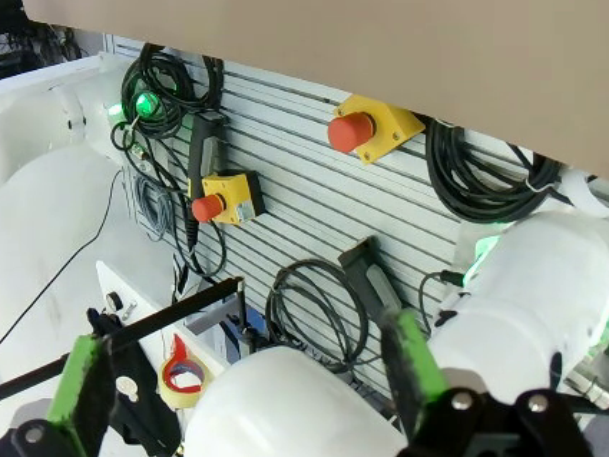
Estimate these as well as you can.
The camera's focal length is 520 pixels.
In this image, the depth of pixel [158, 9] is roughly 581 millimeters.
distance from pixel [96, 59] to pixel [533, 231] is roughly 2156 millimeters
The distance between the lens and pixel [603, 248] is 453 millimeters.
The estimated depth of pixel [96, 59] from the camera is 2122 millimeters.
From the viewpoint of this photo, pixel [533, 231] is 472 millimeters away.
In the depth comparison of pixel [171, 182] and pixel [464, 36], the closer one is pixel [464, 36].
